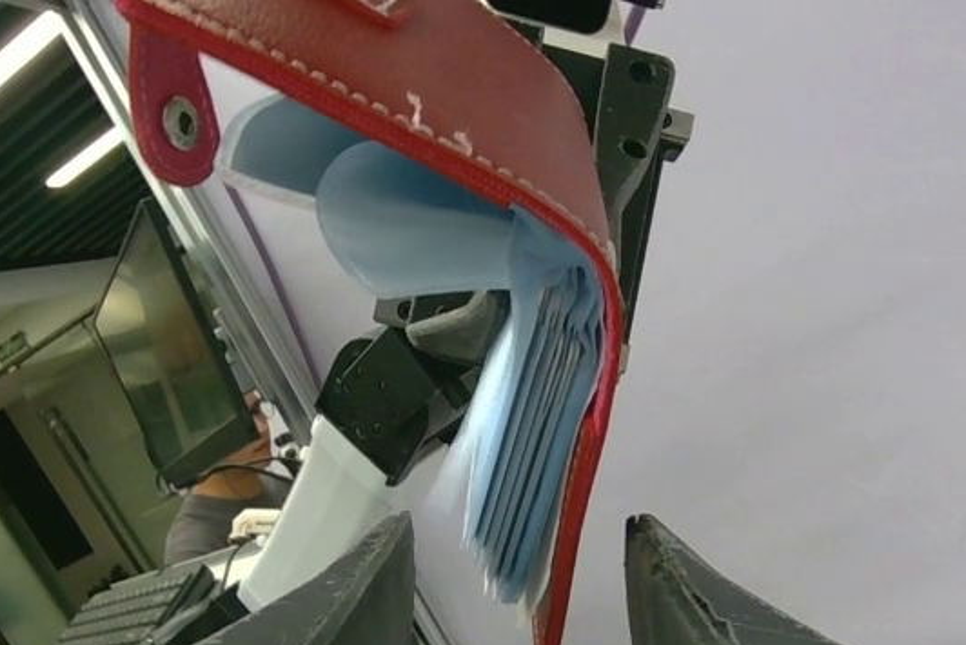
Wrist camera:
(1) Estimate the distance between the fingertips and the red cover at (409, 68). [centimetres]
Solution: 8.1 centimetres
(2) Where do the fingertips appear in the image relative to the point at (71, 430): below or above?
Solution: below
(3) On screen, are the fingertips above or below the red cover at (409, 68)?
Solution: below
